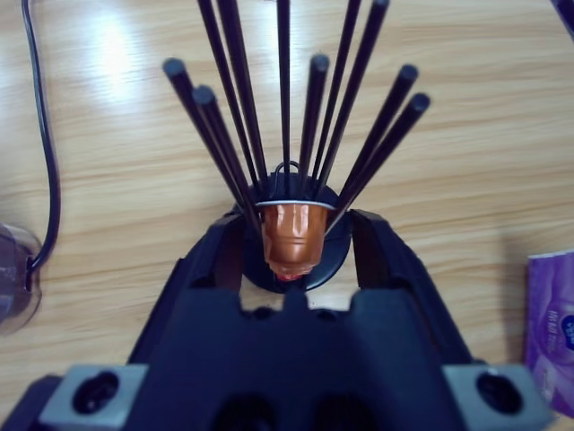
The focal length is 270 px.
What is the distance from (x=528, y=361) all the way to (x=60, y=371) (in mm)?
386

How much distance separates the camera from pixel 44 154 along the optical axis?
0.249 metres

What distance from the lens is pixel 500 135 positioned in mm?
274

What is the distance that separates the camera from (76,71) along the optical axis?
10.71 inches

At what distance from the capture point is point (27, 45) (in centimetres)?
27.8

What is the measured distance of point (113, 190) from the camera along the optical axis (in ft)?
0.803

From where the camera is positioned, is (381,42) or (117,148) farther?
(381,42)

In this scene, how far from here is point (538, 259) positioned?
0.230m

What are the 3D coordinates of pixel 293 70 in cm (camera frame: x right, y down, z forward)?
(0.0, -16.7, 28.1)

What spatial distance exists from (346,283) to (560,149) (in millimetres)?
273

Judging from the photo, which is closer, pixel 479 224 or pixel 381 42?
pixel 479 224

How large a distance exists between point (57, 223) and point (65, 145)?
0.255 ft

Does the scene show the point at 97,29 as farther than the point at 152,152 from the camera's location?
Yes

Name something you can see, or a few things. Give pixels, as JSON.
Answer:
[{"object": "capsule", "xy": [291, 232]}]

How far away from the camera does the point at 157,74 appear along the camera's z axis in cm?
27.4

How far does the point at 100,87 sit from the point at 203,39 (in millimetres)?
118

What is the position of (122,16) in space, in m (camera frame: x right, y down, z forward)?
(-0.192, -0.237, 0.290)

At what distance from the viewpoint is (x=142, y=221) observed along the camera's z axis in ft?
0.786
